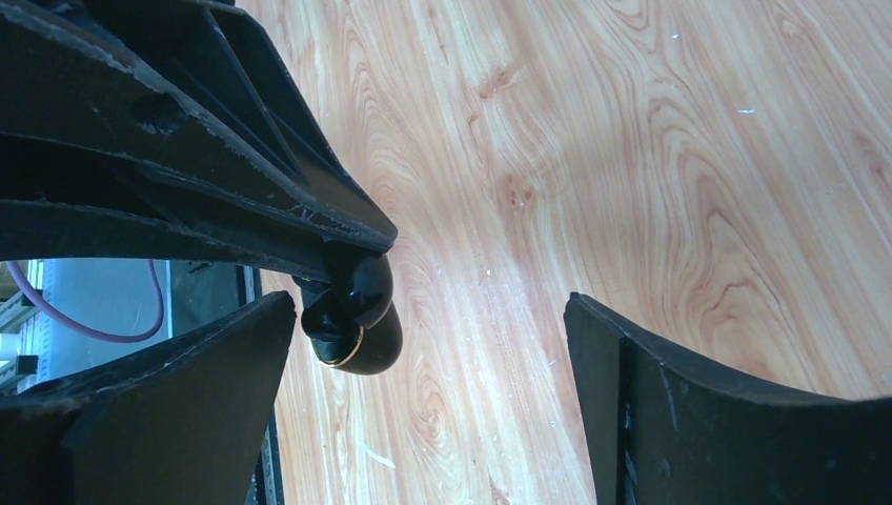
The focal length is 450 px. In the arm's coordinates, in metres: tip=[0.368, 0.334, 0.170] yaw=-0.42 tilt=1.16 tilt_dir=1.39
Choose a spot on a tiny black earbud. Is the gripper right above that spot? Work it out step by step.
Tiny black earbud: pixel (358, 267)
Spot straight below the gripper: (423, 304)
Offset right in the image ≈ -0.010 m
Offset up in the image ≈ 0.010 m
Image right, in the arm's axes = (cos(yaw), sin(yaw)) = (cos(-0.42), sin(-0.42)) = (0.913, -0.408)
Image up, in the arm's axes = (-sin(yaw), cos(yaw)) = (0.408, 0.913)
Move = offset right · image right + offset up · image up = -0.010 · (0.913, -0.408) + 0.010 · (0.408, 0.913) = (-0.005, 0.013) m
Goal = tip + move = (0.368, 0.334) + (-0.005, 0.013) = (0.363, 0.347) m
Distance to move = √((-0.005)² + 0.013²) = 0.014 m
Lined up (within 0.02 m)? 0.014 < 0.02, so yes
